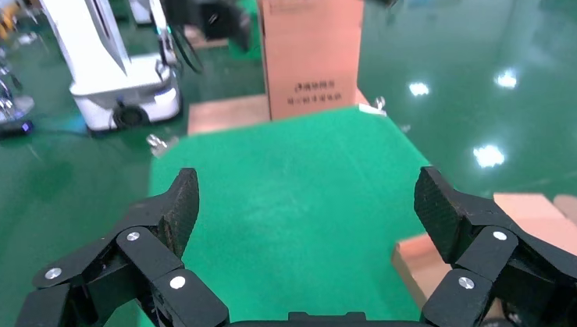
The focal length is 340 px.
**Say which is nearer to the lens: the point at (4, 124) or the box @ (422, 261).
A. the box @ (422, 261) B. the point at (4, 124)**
A.

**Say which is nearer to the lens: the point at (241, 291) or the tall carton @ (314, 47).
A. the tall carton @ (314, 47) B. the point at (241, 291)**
B.

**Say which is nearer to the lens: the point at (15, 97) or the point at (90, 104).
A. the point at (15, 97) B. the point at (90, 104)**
B.

